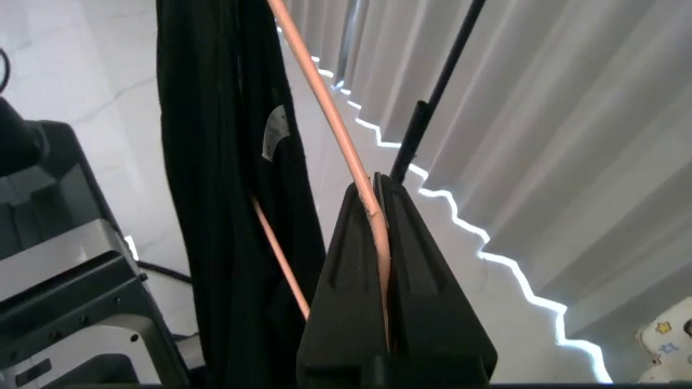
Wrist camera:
1. Estimate how far from the lens point (83, 107) is. I need it in metres. Digits only.
1.56
2. Give me the difference in range between point (406, 105) and point (622, 291), the first being farther. I need it in metres. Digits only.
0.55
3. Could you estimate how far point (300, 88) is from the camera in metres? Digits only.
1.98
4. How far is point (372, 31) from where the picture was taken in metres? Digits only.
1.63
5. dist point (65, 59) to point (372, 31) in metres? Digits only.
1.54
6. I want the one farther from the camera, point (675, 56) or point (65, 59).
point (65, 59)
7. how far is it point (300, 88) to point (675, 56)
I need it in metres. Digits only.
1.58
